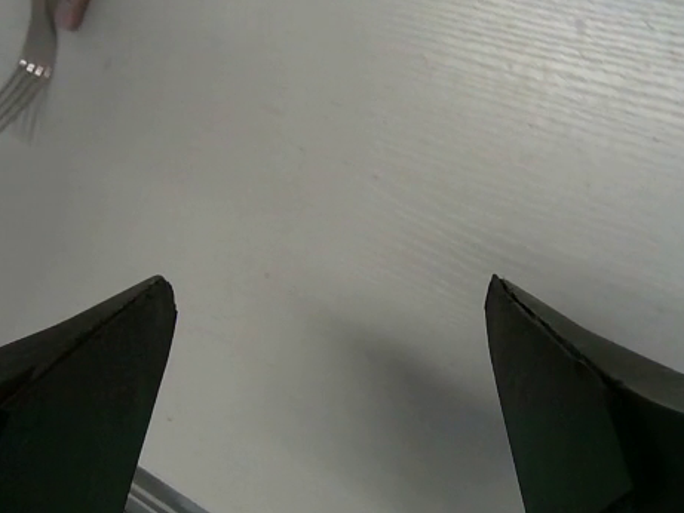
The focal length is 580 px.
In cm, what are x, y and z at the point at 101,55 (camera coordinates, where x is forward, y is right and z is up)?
(30.5, -12.8, 10.7)

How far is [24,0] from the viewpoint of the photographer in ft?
1.060

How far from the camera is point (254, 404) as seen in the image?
11.47 inches

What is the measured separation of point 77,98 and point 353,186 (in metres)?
0.170

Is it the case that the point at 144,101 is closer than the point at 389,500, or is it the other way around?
the point at 389,500

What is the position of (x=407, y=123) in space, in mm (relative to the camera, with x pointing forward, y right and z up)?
(243, 28, 56)

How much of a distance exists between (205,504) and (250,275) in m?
0.128

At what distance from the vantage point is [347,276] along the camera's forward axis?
263mm

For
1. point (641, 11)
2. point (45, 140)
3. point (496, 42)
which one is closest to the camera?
point (641, 11)

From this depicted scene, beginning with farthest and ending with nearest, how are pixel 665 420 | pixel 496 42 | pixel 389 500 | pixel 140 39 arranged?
pixel 140 39 > pixel 389 500 > pixel 496 42 > pixel 665 420

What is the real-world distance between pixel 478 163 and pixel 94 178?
0.208 m

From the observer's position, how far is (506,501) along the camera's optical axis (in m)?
0.246

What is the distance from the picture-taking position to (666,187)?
0.681 ft

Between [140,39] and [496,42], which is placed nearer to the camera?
[496,42]

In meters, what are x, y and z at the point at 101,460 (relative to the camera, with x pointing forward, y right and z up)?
(0.109, -0.044, -0.038)

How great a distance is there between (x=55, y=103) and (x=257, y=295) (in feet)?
0.536

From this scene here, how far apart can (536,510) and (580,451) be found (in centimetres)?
2.8

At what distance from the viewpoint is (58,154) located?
326mm

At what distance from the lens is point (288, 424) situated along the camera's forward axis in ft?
0.934

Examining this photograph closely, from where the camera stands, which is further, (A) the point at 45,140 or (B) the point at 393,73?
(A) the point at 45,140

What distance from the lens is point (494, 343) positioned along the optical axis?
5.58 inches

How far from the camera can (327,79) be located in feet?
0.838

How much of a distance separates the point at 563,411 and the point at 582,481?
0.45 inches
